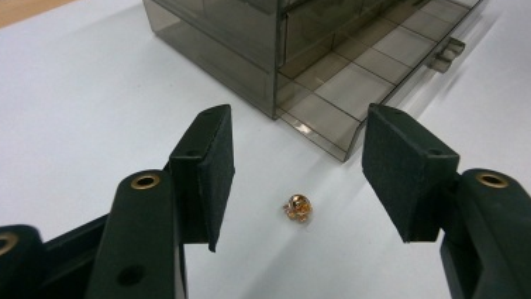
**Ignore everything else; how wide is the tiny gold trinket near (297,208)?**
about 1.3 centimetres

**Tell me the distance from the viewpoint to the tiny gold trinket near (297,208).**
about 14.7 centimetres

